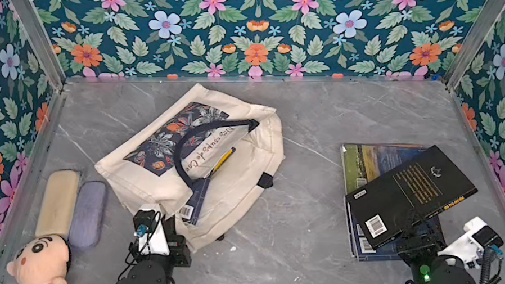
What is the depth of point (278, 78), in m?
1.269
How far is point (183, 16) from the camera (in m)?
1.096
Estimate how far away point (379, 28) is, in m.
1.130
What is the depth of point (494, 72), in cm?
108.1
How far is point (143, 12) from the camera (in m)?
1.087
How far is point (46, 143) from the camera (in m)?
1.108
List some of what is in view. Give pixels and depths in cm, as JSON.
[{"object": "beige glasses case", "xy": [55, 212], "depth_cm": 91.3}, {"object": "purple fabric glasses case", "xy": [90, 199], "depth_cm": 94.7}]
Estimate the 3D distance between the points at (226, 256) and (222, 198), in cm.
13.1
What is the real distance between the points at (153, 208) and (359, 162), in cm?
53.9
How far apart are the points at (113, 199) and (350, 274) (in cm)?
55.5
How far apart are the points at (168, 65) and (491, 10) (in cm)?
87.3
